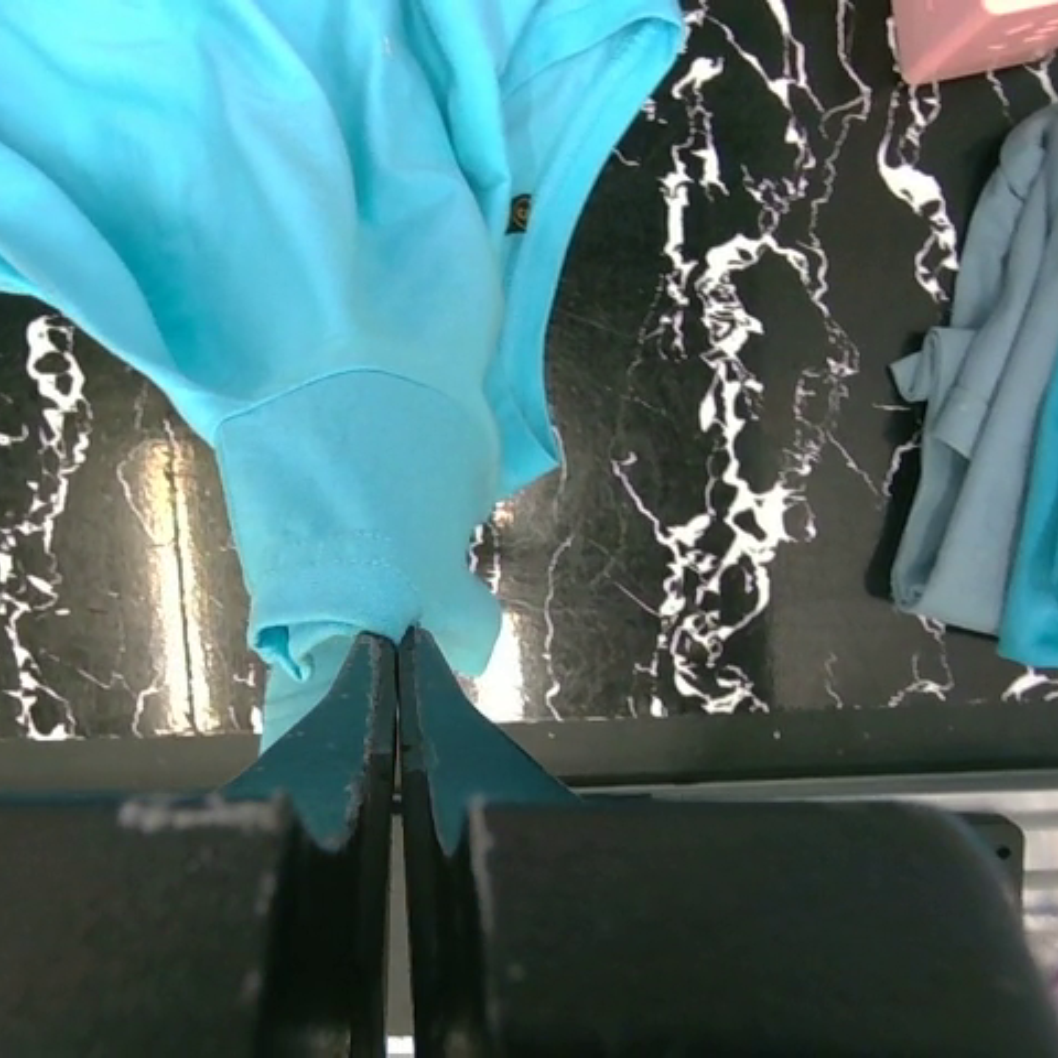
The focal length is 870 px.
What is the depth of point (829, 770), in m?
0.42
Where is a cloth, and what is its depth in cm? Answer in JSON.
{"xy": [979, 373], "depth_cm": 35.2}
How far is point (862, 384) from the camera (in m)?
0.38
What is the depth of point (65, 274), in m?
0.34
